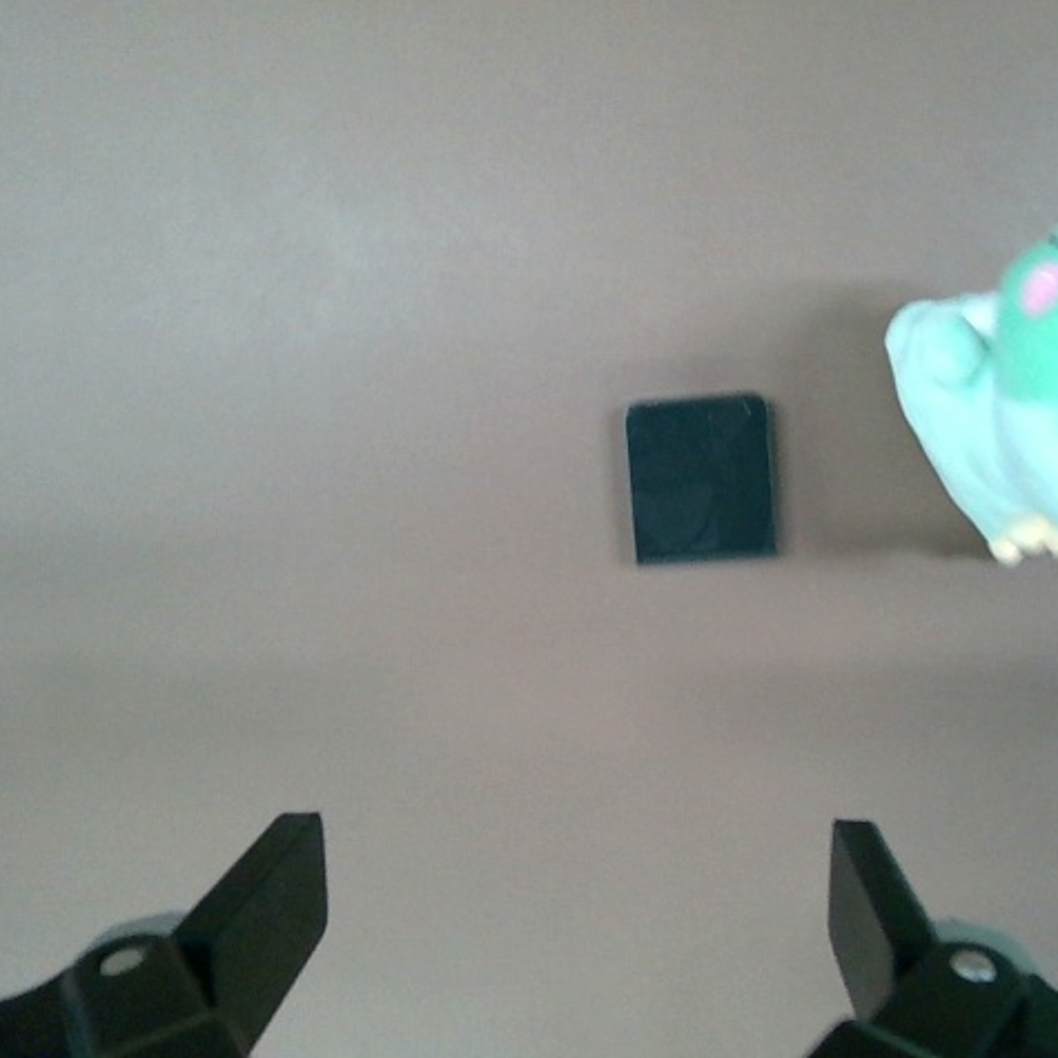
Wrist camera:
What's the minimum gripper opening that fits around the phone located at 700,477, in centimeters?
7.2 cm
